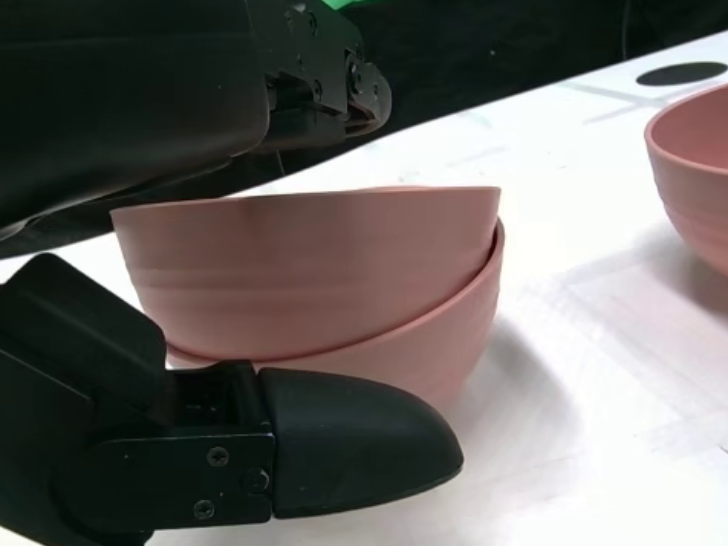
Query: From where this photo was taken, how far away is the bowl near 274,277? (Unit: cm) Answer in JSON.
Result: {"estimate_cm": 13.4}
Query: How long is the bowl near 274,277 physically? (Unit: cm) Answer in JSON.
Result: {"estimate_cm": 9.1}
